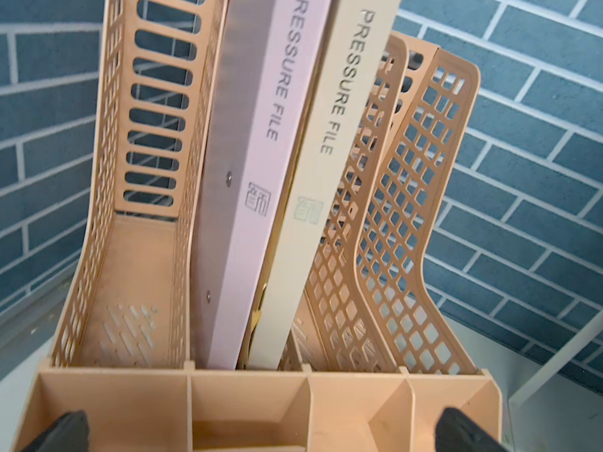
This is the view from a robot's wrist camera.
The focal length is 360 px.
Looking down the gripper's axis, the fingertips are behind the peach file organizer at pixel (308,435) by 0.086 meters.
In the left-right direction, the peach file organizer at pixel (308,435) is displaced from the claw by 0.032 meters right.
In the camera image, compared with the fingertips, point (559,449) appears lower.
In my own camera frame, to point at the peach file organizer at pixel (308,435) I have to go down.
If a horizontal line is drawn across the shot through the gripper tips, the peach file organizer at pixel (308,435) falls below it.
